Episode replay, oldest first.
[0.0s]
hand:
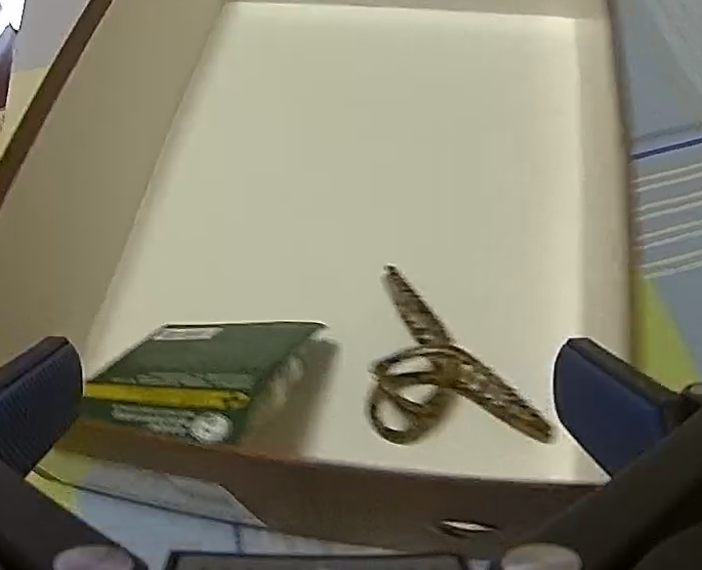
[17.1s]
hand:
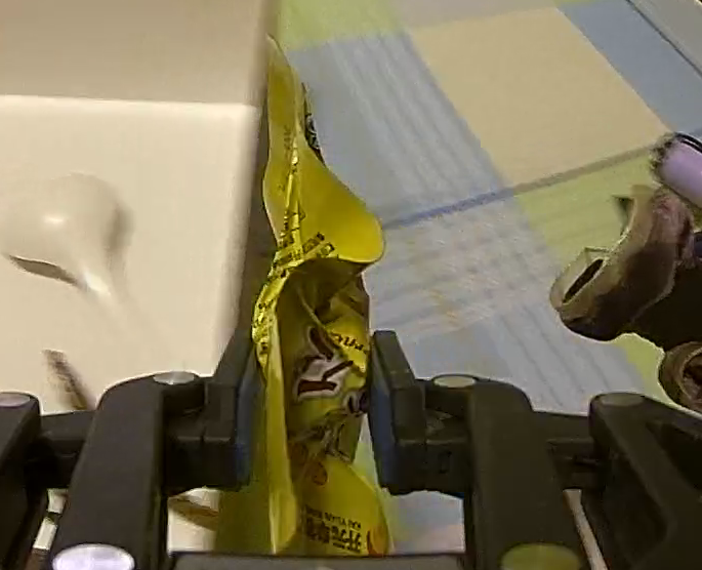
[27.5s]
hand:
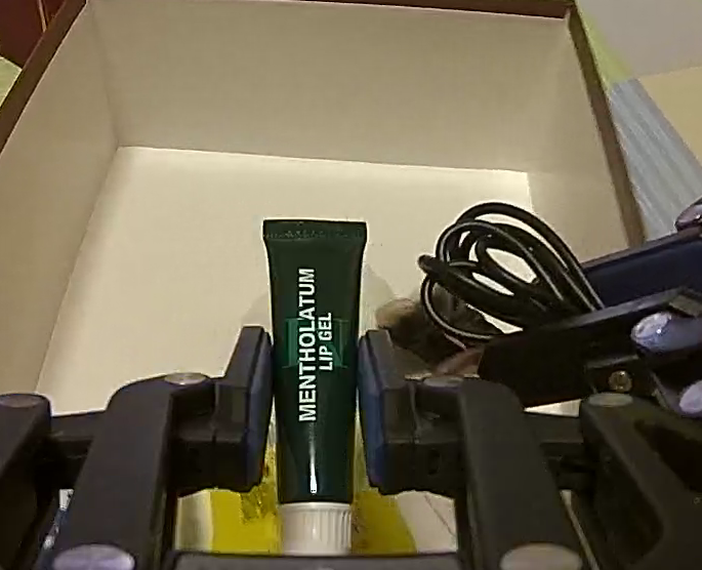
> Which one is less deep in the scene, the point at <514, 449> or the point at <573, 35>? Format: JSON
{"result": "point at <514, 449>"}
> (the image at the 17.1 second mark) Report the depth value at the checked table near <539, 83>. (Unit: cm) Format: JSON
{"result_cm": 53.1}
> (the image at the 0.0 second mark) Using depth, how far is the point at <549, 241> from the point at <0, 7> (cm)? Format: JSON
{"result_cm": 163.9}
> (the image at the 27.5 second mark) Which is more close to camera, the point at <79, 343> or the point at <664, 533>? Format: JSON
{"result": "point at <664, 533>"}
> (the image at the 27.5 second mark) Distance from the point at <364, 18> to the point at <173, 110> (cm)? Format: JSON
{"result_cm": 12.3}
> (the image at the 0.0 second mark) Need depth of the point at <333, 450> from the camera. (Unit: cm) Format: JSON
{"result_cm": 34.1}
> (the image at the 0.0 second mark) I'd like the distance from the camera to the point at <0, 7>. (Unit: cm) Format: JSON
{"result_cm": 158.3}
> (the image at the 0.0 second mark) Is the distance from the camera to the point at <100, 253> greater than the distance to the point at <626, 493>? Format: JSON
{"result": true}
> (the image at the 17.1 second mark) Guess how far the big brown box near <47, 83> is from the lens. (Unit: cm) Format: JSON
{"result_cm": 46.9}
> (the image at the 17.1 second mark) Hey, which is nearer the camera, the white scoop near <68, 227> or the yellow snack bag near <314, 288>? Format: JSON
{"result": "yellow snack bag"}
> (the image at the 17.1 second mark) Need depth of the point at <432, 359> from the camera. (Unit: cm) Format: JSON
{"result_cm": 38.4}
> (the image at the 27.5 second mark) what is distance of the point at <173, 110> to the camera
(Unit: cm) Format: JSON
{"result_cm": 40.7}
